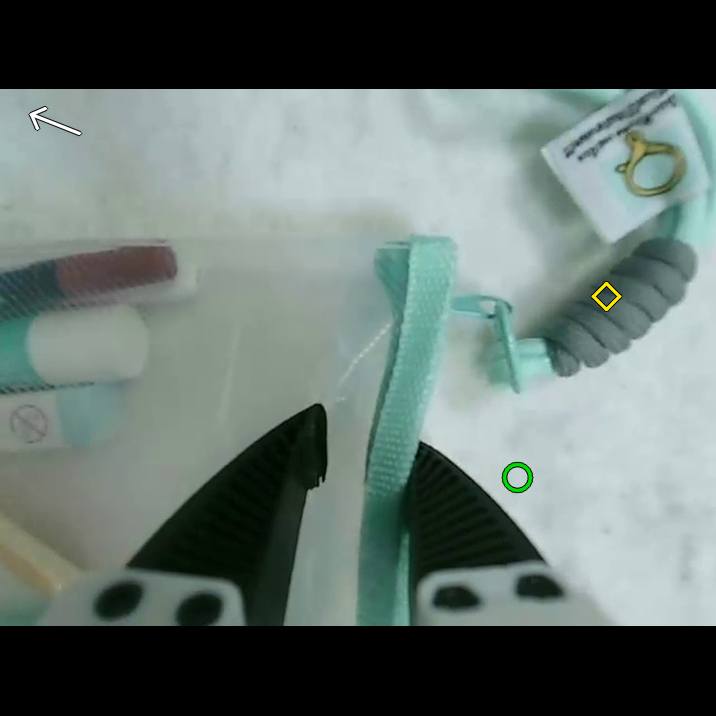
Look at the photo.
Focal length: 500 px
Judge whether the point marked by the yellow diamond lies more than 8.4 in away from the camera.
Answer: no
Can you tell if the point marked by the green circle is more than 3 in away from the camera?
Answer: yes
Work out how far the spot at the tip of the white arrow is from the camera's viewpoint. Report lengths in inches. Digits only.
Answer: 5.5
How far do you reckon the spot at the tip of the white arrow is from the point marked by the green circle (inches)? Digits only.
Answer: 6.7
